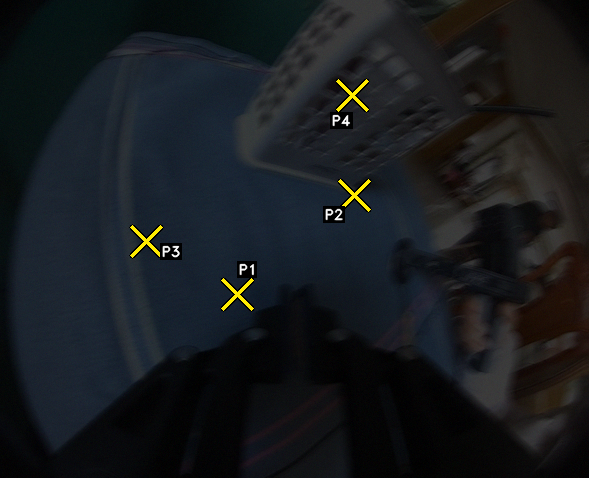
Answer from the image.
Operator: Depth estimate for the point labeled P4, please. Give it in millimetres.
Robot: 122 millimetres
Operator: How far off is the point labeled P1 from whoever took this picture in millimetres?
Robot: 122 millimetres
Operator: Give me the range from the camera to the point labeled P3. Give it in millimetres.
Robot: 101 millimetres
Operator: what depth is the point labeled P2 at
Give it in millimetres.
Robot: 249 millimetres
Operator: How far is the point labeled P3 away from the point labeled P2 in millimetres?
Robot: 213 millimetres
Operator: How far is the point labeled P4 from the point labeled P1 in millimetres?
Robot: 140 millimetres
